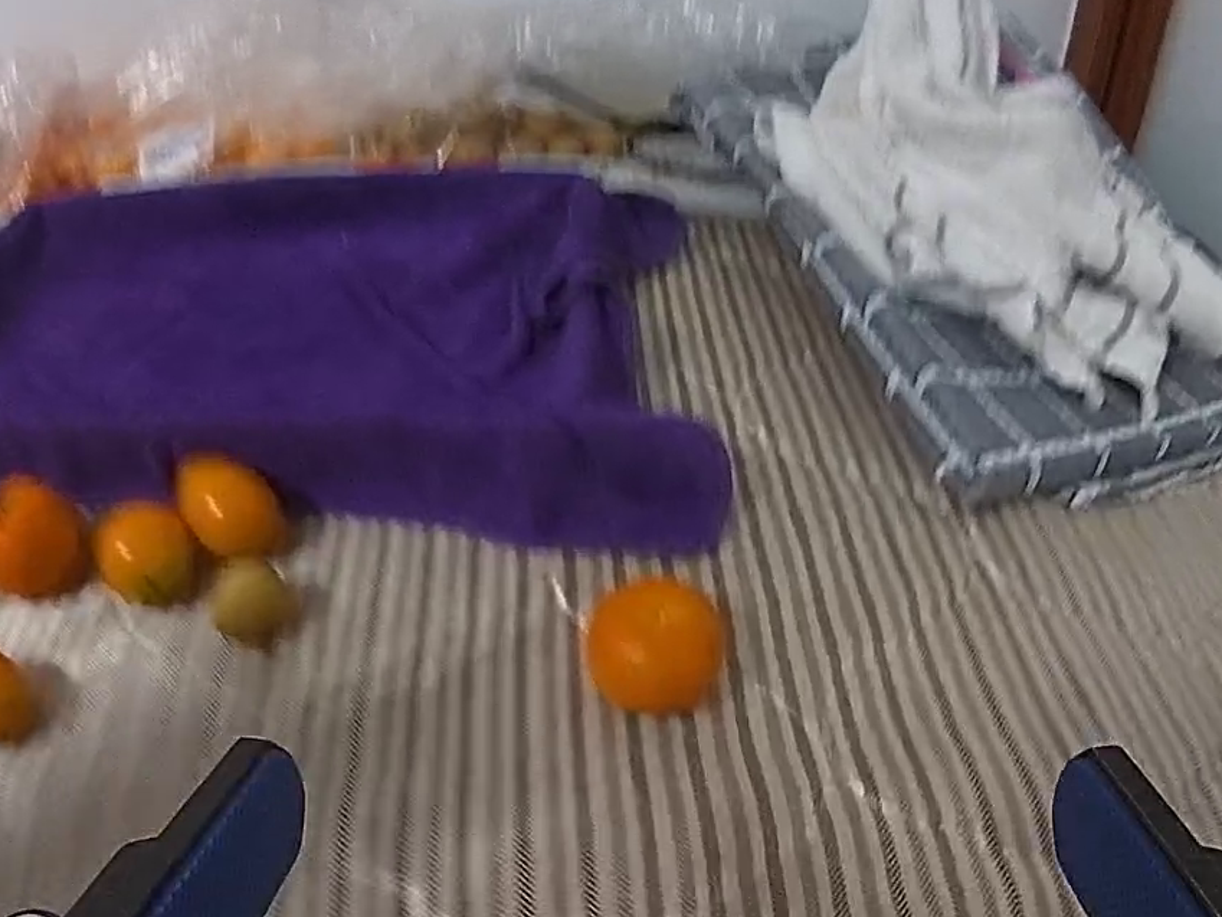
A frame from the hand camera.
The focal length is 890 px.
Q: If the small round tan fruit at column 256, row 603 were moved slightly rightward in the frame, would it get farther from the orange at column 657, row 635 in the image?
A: no
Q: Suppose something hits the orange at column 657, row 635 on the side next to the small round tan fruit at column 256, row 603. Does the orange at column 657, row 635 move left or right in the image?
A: right
